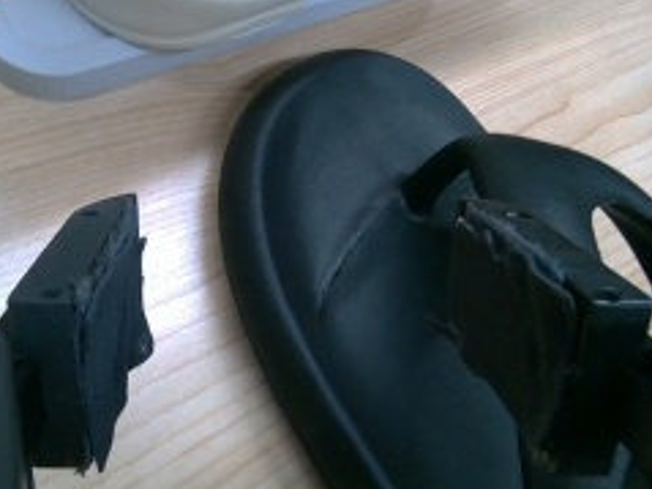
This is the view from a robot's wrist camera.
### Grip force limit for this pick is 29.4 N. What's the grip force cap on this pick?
29.4 N

### Depth reading at the flip-flop near (x=369, y=315)? Measure in mm. Leave out the unit.
169

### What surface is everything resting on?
a light wood-grain surface

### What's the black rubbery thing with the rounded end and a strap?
a flip-flop

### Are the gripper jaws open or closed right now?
The jaws are open, with a wide gap between them.

